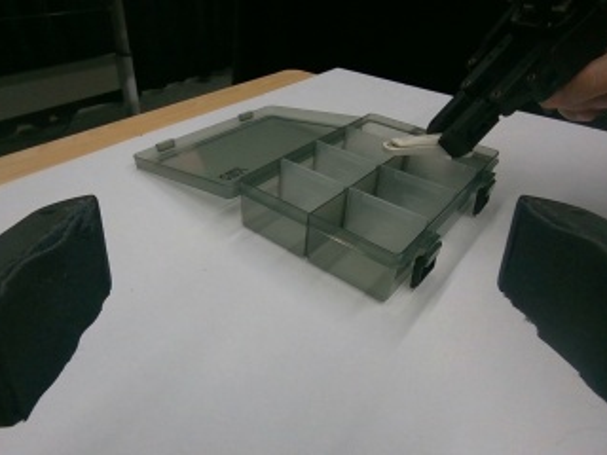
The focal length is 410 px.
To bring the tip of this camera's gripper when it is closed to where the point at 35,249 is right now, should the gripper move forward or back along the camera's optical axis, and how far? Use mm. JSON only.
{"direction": "back", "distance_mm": 42}

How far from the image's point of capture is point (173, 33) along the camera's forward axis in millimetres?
2281

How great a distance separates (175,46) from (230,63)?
440 millimetres

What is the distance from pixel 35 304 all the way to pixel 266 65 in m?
1.54

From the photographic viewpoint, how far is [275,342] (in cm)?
23.5

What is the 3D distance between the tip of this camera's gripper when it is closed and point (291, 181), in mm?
226

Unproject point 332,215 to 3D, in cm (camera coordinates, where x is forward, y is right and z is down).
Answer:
(29.7, 2.0, -0.9)

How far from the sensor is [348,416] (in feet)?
0.67

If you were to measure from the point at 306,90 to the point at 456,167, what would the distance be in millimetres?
329

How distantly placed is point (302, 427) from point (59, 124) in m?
2.16

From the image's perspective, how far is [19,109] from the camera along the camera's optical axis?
146.3 centimetres

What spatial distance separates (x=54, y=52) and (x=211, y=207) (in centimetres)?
185.6

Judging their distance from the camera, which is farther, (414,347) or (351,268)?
(351,268)

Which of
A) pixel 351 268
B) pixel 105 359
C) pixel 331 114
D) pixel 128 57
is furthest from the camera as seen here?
pixel 128 57

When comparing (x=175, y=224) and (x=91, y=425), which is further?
(x=175, y=224)

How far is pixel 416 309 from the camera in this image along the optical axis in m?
0.27

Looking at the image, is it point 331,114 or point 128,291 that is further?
point 331,114

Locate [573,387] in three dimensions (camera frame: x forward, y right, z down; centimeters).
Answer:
(22.9, 14.4, 8.6)

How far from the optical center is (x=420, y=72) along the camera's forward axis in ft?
3.39

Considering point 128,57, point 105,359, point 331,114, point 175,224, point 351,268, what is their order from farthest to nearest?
point 128,57
point 331,114
point 175,224
point 351,268
point 105,359

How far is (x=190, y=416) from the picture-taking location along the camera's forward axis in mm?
195

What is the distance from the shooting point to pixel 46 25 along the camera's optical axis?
163.6cm

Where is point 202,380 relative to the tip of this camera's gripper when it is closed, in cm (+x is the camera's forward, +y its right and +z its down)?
(10.3, -5.0, 8.4)

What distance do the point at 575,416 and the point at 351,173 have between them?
21.9 centimetres

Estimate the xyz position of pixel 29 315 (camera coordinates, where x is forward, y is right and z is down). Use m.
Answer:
(0.064, -0.045, 0.014)

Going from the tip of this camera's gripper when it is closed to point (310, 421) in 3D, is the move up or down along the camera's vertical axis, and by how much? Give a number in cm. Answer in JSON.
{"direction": "down", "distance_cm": 9.8}

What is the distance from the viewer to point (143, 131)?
1.622ft
